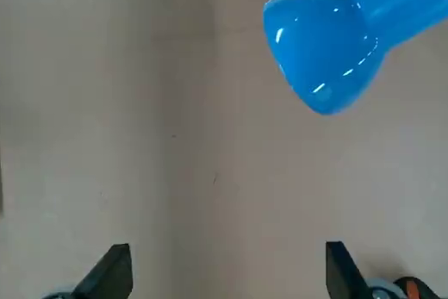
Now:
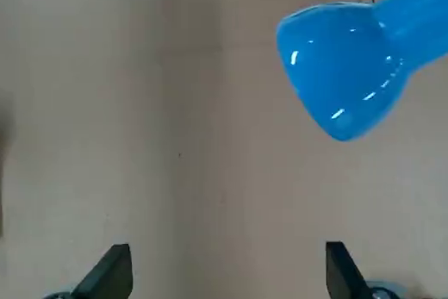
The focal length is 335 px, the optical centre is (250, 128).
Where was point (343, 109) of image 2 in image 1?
[323, 84]
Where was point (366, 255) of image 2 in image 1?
[351, 234]
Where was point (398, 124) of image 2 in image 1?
[385, 109]
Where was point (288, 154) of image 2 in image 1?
[278, 137]
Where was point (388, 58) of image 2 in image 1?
[365, 37]
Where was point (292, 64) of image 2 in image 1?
[277, 41]
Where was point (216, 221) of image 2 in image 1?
[208, 200]
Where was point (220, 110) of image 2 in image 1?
[214, 93]
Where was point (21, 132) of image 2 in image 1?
[19, 111]
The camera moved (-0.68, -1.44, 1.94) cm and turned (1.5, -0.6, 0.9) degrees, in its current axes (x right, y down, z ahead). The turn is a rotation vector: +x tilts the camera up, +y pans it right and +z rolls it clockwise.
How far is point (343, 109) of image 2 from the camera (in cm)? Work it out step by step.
Same point in image 1: (323, 84)
Lens distortion: small
Corrected for the turn = (323, 84) rotated by (-1.5, 0.6, -0.9) degrees = (326, 92)
Shift in x = 326 - 343 = -17 px
Pixels from centre = 326 - 250 = 76 px
Depth = (focal length * move right - pixels from centre * move ahead) / shift = (335 * (-0.68) - 76 * 1.94) / (-17) = (-227.8 - 147.44) / (-17) = -375.24 / (-17) = 22.1 cm
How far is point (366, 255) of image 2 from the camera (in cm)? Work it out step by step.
Same point in image 1: (351, 234)
Lens distortion: small
Corrected for the turn = (351, 234) rotated by (-1.5, 0.6, -0.9) degrees = (357, 242)
Shift in y = 242 - 255 = -13 px
Pixels from centre = 242 - 128 = 114 px
Depth = (focal length * move down - pixels from centre * move ahead) / shift = (335 * (-1.44) - 114 * 1.94) / (-13) = (-482.4 - 221.16) / (-13) = -703.56 / (-13) = 54.1 cm
